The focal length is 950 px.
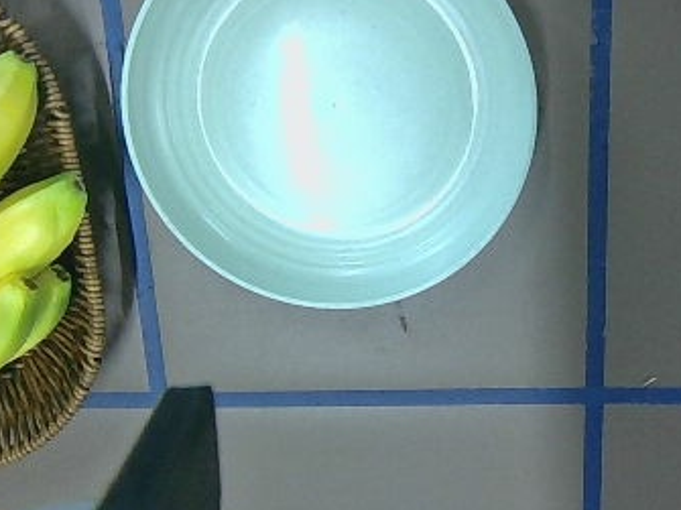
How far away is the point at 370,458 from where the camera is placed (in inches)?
21.44

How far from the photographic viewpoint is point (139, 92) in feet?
1.512

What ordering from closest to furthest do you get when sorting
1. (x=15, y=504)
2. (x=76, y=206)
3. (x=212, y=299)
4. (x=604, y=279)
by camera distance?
(x=76, y=206) → (x=604, y=279) → (x=212, y=299) → (x=15, y=504)

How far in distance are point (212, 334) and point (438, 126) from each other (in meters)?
0.171

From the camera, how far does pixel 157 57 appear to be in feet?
1.499

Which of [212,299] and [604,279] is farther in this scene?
[212,299]

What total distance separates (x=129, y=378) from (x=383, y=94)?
21.7cm

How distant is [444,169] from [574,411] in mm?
157

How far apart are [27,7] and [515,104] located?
244 millimetres

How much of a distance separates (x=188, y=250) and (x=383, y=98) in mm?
135

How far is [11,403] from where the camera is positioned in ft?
1.724

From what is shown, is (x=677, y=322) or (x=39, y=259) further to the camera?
(x=677, y=322)

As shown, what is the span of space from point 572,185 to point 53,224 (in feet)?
0.816

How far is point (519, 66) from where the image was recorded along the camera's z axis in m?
0.430

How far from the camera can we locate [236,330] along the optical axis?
526 millimetres

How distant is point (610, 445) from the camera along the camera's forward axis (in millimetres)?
522

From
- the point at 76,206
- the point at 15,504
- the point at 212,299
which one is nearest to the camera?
the point at 76,206

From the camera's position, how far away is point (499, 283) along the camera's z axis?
495mm

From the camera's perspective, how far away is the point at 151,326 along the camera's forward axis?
1.744ft

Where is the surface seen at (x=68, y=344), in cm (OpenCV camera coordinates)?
(-13.7, 4.4, 50.4)

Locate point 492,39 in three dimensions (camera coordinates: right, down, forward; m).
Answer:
(0.071, -0.100, 0.432)

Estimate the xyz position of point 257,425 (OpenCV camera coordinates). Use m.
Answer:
(-0.045, 0.094, 0.547)

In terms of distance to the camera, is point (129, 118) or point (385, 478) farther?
point (385, 478)
